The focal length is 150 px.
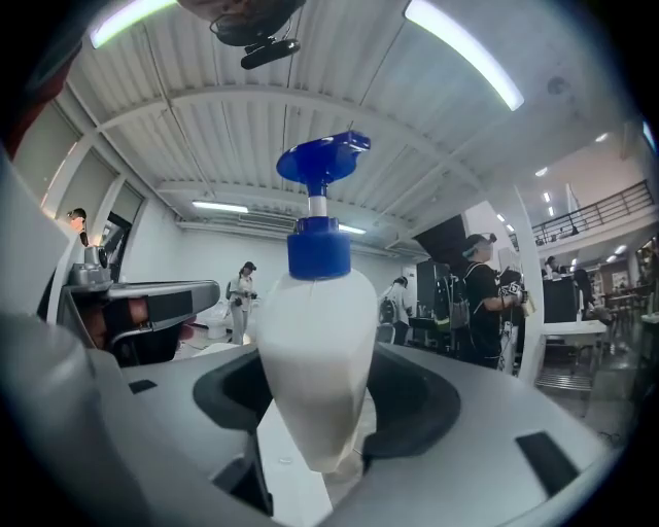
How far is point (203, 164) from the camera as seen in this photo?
69.61 inches

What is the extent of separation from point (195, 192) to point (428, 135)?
372.2 cm

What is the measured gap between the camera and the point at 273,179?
2.23 m

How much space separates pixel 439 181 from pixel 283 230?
121.65 inches

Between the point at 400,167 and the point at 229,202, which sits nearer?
the point at 400,167

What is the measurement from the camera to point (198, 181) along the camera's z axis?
2067 millimetres

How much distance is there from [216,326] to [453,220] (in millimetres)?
5143

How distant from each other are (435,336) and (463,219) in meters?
2.03

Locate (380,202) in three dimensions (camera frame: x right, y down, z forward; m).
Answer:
(0.950, -1.084, 2.615)

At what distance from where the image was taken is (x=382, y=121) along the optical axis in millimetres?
1120

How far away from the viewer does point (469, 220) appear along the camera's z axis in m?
2.02

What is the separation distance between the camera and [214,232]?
3.31 meters

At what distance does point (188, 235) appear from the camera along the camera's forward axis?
3.10 m

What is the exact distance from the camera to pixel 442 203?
88.39 inches

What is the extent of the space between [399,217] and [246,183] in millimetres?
2996

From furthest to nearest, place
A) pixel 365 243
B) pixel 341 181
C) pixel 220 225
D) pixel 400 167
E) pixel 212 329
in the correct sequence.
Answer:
pixel 365 243, pixel 220 225, pixel 212 329, pixel 341 181, pixel 400 167

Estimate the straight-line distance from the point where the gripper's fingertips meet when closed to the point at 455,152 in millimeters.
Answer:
2120

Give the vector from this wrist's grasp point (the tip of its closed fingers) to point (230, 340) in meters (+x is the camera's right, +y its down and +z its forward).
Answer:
(-1.984, 1.541, 2.548)

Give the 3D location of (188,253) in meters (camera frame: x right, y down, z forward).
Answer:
(-3.404, -0.207, 3.041)

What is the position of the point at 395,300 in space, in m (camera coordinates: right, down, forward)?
(1.010, 0.564, 2.155)

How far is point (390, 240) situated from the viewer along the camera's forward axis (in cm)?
390.6

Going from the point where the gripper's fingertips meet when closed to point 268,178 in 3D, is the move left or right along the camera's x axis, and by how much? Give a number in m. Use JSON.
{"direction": "left", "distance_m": 0.942}

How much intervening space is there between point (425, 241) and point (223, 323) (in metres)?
4.86

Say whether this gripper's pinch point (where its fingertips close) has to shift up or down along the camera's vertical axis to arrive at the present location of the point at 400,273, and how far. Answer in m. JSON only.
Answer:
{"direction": "down", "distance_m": 0.292}

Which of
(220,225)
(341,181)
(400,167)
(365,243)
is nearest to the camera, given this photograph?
(400,167)

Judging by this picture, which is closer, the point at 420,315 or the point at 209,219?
the point at 420,315

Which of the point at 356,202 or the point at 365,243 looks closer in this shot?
the point at 356,202
